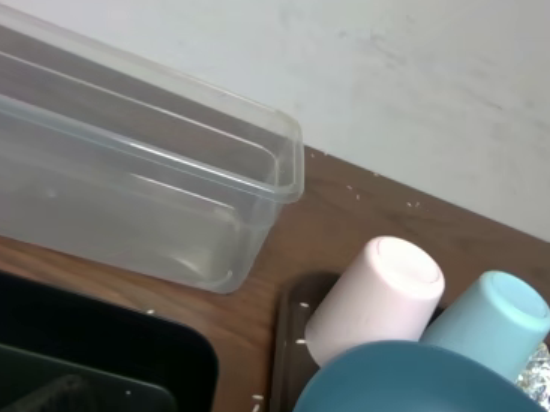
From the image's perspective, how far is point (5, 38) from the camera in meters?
0.381

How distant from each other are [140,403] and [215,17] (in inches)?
16.84

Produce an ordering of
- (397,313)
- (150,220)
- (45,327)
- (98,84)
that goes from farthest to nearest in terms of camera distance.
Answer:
(98,84), (150,220), (397,313), (45,327)

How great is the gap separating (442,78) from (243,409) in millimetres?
443

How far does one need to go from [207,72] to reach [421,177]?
296mm

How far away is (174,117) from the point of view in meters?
0.401

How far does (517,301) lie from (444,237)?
240 millimetres

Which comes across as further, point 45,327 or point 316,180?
point 316,180

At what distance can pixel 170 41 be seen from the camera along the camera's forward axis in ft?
1.862

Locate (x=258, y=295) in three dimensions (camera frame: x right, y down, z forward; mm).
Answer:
(-11, 66, 359)

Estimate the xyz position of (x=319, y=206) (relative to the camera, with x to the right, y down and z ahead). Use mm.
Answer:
(47, 0, 500)

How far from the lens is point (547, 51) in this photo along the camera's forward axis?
53.4 centimetres

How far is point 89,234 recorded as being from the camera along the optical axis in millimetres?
320

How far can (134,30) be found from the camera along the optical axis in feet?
1.853

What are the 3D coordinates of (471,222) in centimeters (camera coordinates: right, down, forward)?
(25.6, 2.1, 61.0)

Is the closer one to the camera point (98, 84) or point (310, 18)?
point (98, 84)

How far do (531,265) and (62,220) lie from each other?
51.9 centimetres

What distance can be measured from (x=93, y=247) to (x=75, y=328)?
0.269ft

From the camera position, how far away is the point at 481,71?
551 millimetres

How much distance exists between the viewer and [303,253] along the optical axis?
42.2 centimetres

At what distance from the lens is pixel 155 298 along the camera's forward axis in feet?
1.061

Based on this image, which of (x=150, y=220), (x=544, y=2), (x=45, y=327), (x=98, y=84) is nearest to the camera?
(x=45, y=327)

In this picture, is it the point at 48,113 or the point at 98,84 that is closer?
the point at 48,113
